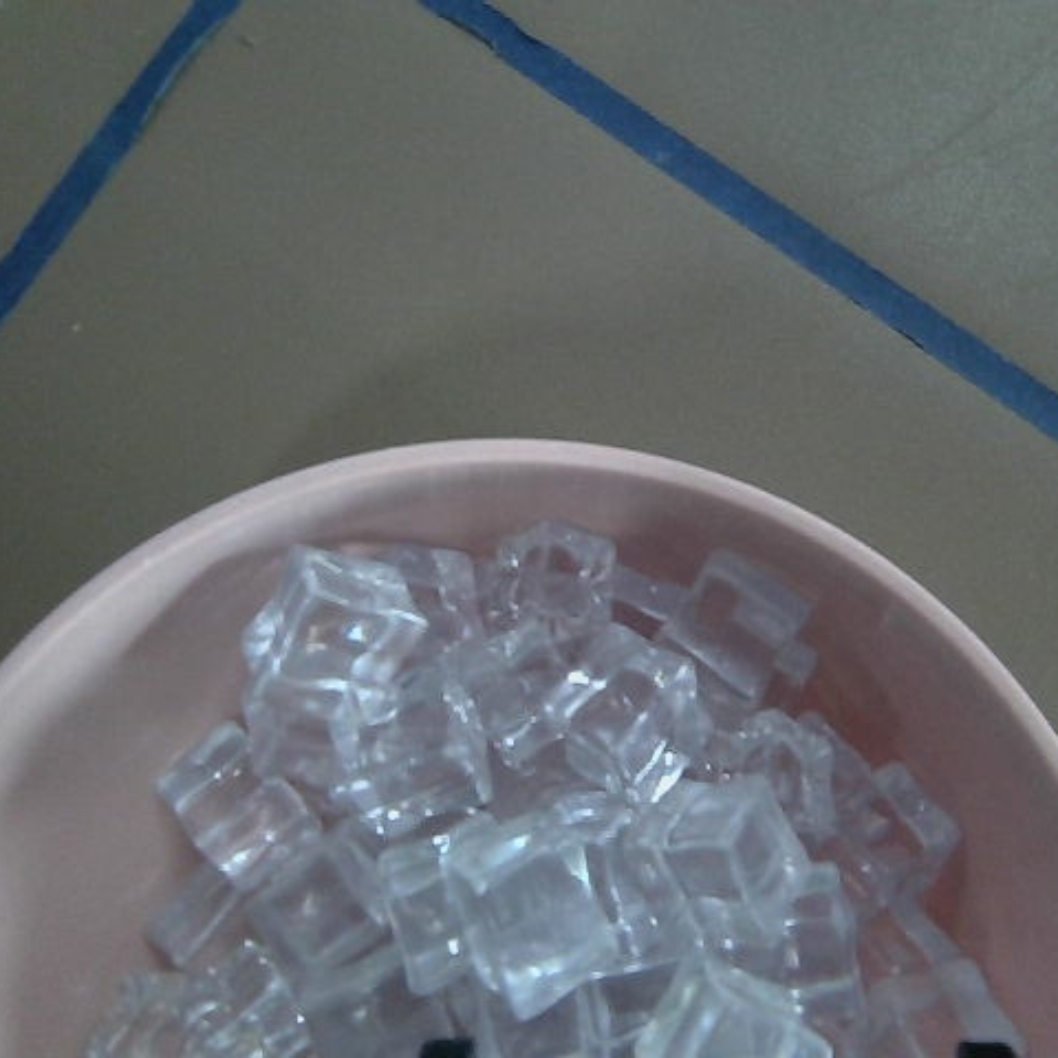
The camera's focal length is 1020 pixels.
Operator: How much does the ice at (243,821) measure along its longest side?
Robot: 30 mm
